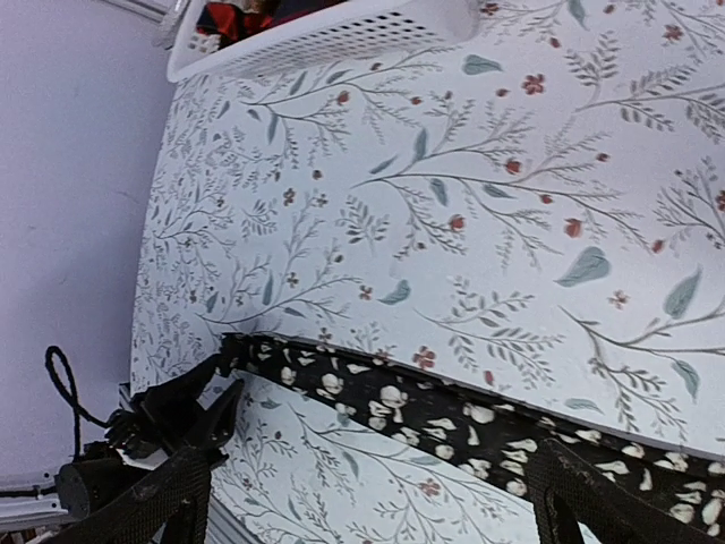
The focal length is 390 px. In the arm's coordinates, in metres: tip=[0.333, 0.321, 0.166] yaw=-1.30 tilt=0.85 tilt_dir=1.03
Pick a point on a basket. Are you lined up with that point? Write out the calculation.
Basket: pixel (356, 28)
Going straight down, the gripper lands at: (526, 379)
Offset right in the picture ≈ -0.066 m
Offset up in the picture ≈ 0.231 m
Picture right, in the arm's axes = (cos(yaw), sin(yaw)) = (cos(-1.30), sin(-1.30)) = (0.267, -0.964)
Picture up, in the arm's axes = (-sin(yaw), cos(yaw)) = (0.964, 0.267)
Move = offset right × picture right + offset up × picture up = -0.066 × (0.267, -0.964) + 0.231 × (0.964, 0.267) = (0.205, 0.125) m
Goal = tip + move = (0.333, 0.321) + (0.205, 0.125) = (0.538, 0.446) m
Distance to move = √(0.205² + 0.125²) = 0.240 m
Lined up (within 0.02 m)? 0.240 ≥ 0.02, so no
